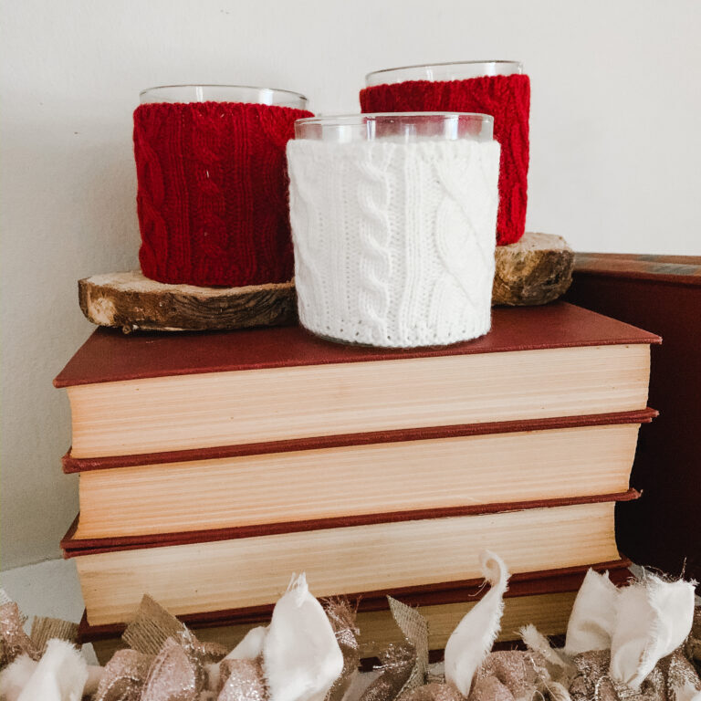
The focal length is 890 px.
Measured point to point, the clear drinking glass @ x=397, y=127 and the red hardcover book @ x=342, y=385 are 10.4cm apart.
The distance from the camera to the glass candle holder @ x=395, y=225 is 35.1cm.
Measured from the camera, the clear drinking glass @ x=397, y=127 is 35.3cm away.
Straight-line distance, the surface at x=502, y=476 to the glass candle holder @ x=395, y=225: 11.4cm.
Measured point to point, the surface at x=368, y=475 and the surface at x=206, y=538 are 7.0cm apart.
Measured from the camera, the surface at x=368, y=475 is 36.7cm away.
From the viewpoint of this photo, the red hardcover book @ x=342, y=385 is 35.5cm away.
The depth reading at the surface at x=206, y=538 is 36.0cm.
